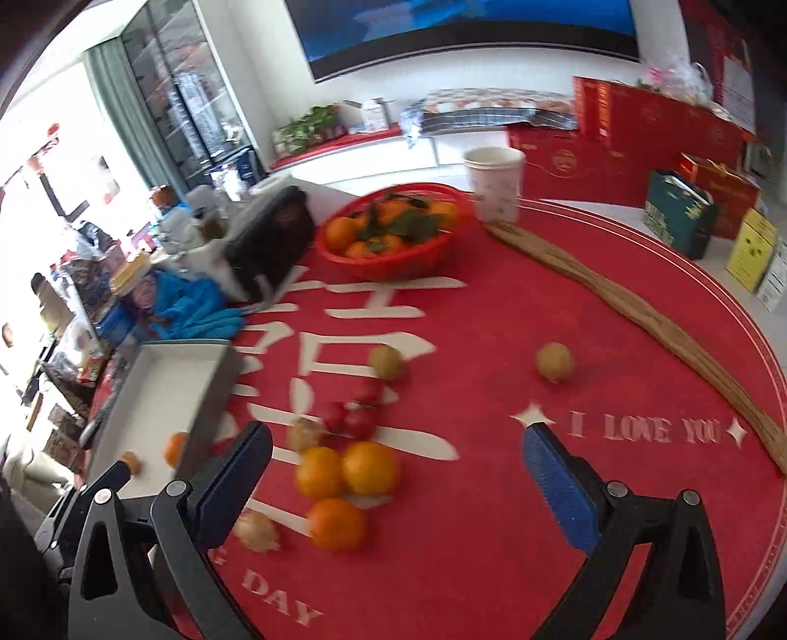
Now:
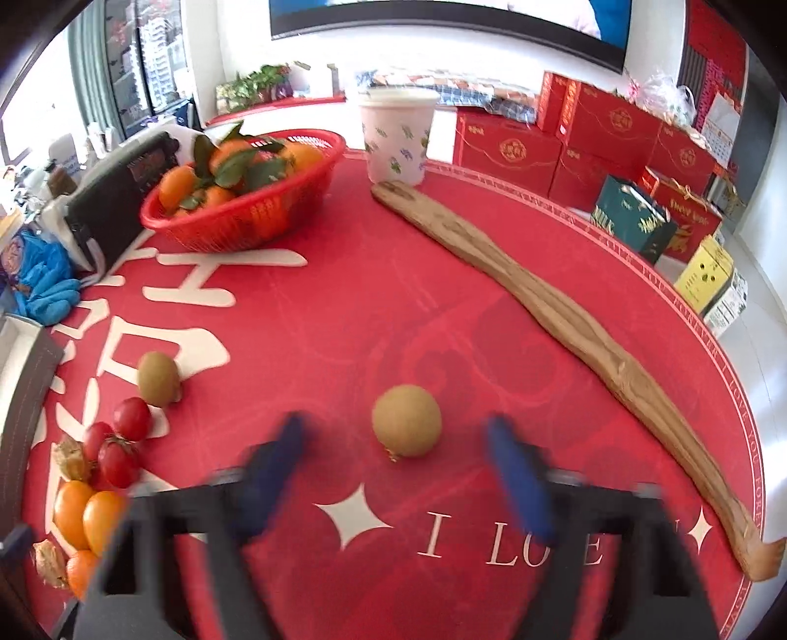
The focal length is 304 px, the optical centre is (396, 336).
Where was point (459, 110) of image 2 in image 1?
[508, 128]
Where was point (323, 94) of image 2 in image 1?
[378, 128]
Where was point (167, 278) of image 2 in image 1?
[348, 301]
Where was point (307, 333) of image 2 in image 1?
[482, 327]
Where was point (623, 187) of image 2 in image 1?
[666, 178]
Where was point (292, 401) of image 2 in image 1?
[486, 366]
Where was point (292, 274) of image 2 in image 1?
[457, 293]
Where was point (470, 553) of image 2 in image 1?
[598, 434]
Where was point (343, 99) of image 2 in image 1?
[399, 131]
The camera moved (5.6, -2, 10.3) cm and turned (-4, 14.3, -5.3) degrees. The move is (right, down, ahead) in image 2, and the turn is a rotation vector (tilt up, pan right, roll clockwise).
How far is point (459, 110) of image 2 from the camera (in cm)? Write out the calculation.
Match in image 1: (508, 128)
Lens distortion: too large to triangulate
Depth by eye ≈ 102.5 cm
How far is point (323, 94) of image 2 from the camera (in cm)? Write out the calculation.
Match in image 1: (378, 128)
Lens distortion: too large to triangulate
Depth by eye ≈ 117.3 cm
